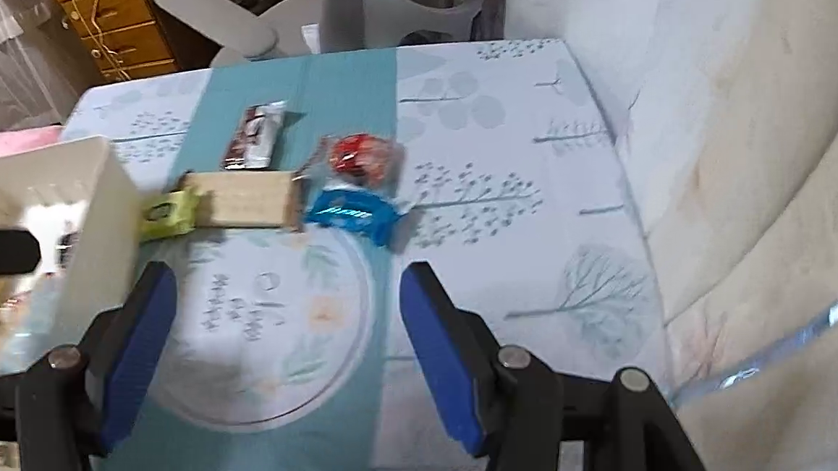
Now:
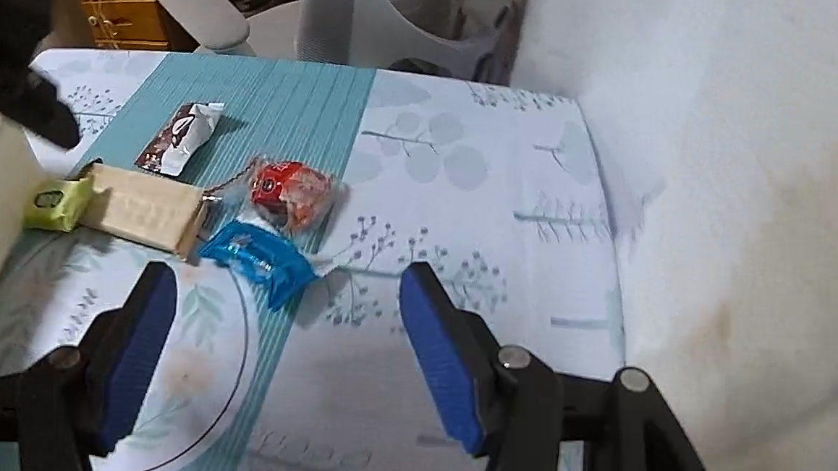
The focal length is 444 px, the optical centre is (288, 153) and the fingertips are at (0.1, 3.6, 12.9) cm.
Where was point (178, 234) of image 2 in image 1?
[283, 211]
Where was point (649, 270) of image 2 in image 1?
[643, 157]
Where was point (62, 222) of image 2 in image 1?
[180, 226]
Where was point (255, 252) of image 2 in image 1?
[353, 207]
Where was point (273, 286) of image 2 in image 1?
[373, 229]
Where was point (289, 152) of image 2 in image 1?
[348, 128]
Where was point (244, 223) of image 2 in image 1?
[333, 190]
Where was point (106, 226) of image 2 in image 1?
[218, 221]
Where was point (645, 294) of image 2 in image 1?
[644, 176]
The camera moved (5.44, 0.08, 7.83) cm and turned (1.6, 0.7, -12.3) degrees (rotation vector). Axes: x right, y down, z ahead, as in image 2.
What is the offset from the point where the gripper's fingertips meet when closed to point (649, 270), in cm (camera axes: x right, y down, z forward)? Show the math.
Same point in image 1: (643, 157)
Lens distortion: too large to triangulate
Estimated depth ≈ 19.9 cm
Right of the camera ≈ 22.3 cm
Down from the camera ≈ 7.2 cm
Offset = (right, down, depth) − fingertips = (22.3, 7.2, 19.9) − (0.1, 3.6, 12.9) = (22.2, 3.6, 7.0) cm
Is that point where the fingertips would close? no
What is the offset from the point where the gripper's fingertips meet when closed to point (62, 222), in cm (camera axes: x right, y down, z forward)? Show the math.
Same point in image 1: (180, 226)
Lens distortion: too large to triangulate
Estimated depth ≈ 29.1 cm
Right of the camera ≈ -16.5 cm
Down from the camera ≈ 5.1 cm
Offset = (right, down, depth) − fingertips = (-16.5, 5.1, 29.1) − (0.1, 3.6, 12.9) = (-16.6, 1.5, 16.2) cm
Is that point where the fingertips would close? no
